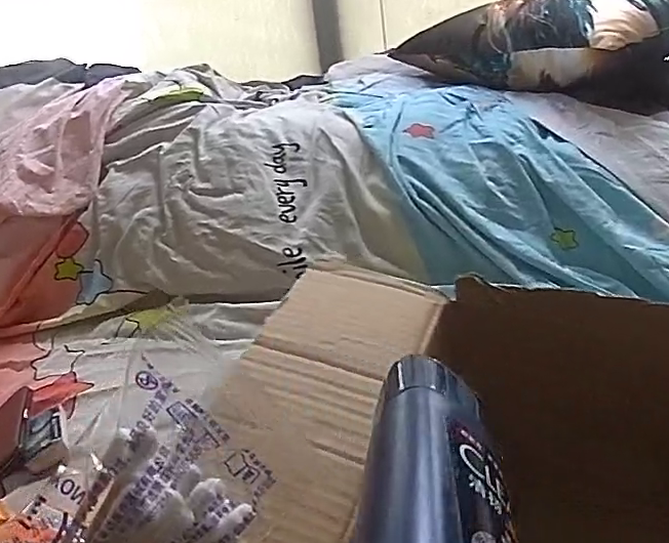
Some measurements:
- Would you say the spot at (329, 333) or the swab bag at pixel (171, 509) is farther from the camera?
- The spot at (329, 333).
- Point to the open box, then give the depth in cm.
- (602, 376), 34.5 cm
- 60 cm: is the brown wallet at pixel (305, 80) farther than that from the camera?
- This image doesn't seem to have a brown wallet in it.
